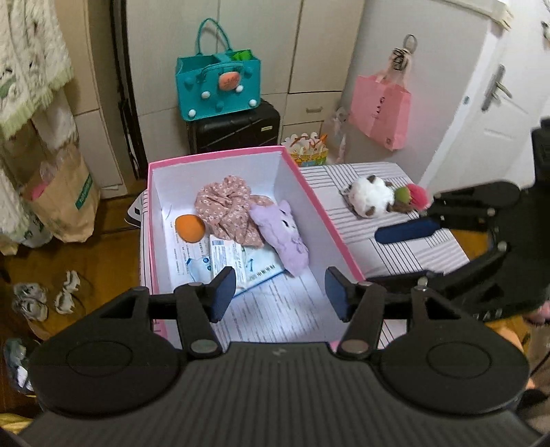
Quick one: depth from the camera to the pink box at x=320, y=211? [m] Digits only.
0.306
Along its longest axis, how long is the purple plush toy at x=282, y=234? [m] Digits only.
0.102
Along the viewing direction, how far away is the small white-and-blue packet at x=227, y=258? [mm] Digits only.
311
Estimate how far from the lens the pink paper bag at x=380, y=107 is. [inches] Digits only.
37.4
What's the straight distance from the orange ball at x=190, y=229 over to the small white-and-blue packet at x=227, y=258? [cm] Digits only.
7.5
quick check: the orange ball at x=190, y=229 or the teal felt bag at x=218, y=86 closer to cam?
orange ball
